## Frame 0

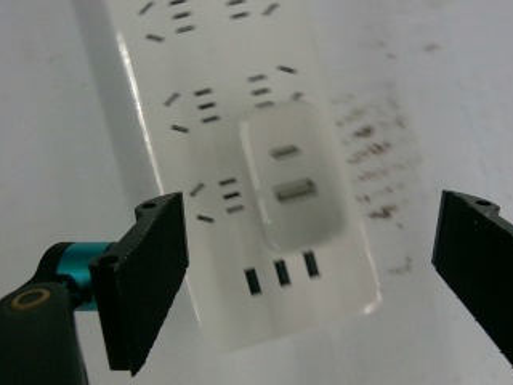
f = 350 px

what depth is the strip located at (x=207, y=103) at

6.2 in

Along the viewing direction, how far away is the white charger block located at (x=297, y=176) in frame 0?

6.3 in

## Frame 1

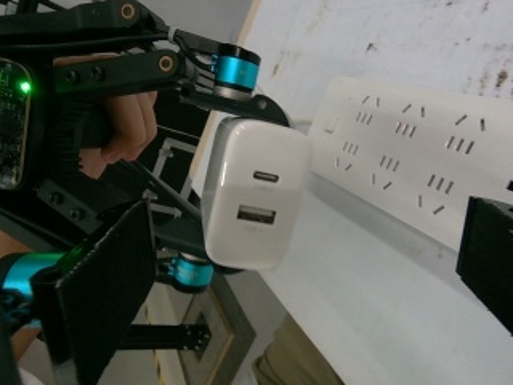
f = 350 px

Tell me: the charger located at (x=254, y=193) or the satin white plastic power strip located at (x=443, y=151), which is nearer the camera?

the charger

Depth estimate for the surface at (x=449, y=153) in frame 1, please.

8.0 in

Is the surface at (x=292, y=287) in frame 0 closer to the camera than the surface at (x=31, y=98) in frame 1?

no

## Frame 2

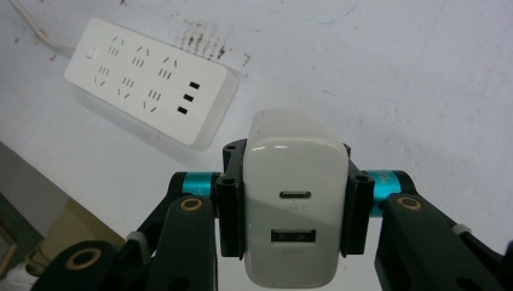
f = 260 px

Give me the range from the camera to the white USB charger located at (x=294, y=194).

3.1 in

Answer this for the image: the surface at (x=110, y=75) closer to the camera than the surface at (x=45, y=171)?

yes

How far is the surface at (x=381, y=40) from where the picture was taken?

9.6 in

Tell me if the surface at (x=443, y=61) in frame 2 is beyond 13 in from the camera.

no

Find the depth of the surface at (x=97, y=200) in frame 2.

12.5 in

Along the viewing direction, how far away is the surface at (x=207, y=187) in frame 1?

4.7 in

